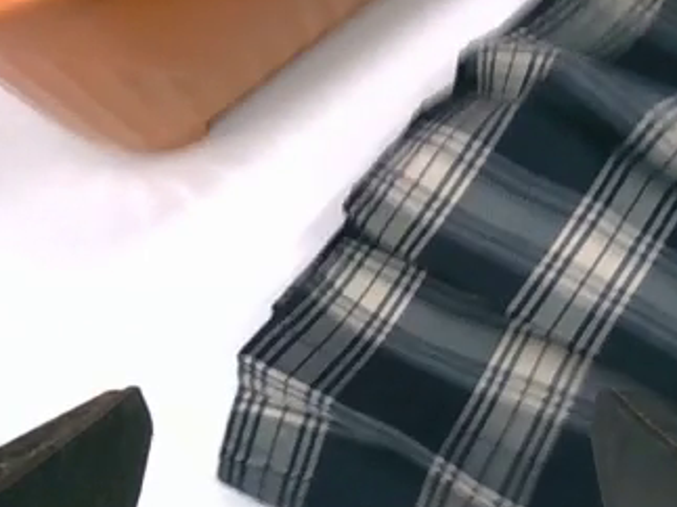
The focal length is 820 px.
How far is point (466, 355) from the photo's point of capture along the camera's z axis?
1.141ft

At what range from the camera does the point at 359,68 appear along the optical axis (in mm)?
436

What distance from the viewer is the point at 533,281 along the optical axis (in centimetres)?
33.9

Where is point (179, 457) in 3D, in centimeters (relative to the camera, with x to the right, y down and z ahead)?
(-7.5, 9.7, 38.8)

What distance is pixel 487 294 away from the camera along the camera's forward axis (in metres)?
0.347

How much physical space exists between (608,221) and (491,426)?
10.0cm

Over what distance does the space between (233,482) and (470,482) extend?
113mm

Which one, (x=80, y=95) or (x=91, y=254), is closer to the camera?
(x=80, y=95)

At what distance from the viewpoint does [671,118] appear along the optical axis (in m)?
0.346

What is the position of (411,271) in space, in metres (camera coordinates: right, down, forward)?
(0.033, 0.008, 0.365)

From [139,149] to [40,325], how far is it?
10.5 centimetres

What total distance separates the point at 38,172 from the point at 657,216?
0.315 metres

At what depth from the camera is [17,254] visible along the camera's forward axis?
438 mm

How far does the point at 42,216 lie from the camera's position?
1.451 feet

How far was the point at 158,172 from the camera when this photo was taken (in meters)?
0.438

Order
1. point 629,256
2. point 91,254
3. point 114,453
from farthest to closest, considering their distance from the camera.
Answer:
point 91,254 → point 629,256 → point 114,453

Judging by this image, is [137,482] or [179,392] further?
[179,392]

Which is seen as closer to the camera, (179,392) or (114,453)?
(114,453)

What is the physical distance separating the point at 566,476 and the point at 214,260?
0.201 m

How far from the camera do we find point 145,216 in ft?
1.416

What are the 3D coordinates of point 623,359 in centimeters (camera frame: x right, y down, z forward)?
(11.7, 4.3, 32.6)

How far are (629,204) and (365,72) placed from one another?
0.161 m

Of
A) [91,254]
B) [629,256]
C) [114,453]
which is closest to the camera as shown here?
[114,453]
